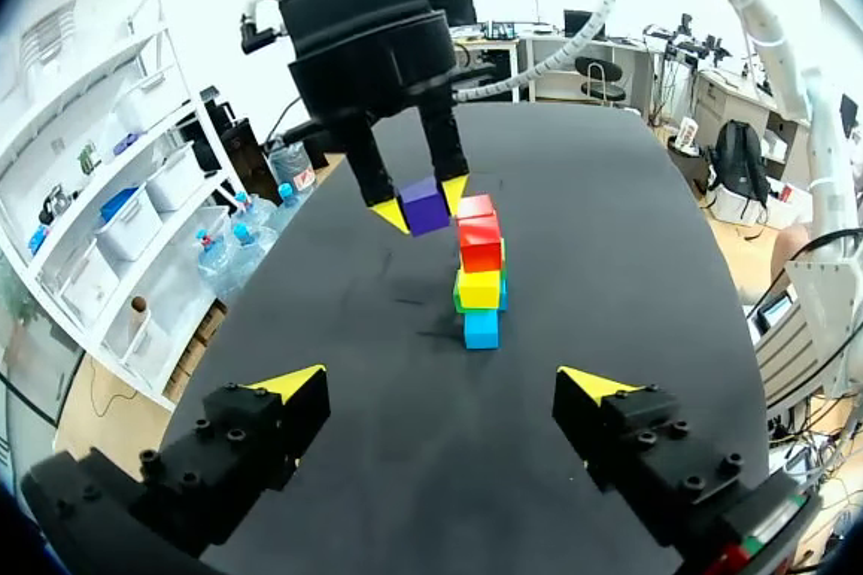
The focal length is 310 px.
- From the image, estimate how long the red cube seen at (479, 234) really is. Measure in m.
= 0.041
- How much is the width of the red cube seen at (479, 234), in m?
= 0.028
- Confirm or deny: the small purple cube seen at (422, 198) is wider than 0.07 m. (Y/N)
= N
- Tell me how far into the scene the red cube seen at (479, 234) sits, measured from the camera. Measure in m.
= 0.232
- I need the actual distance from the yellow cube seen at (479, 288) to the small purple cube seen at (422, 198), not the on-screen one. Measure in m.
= 0.081
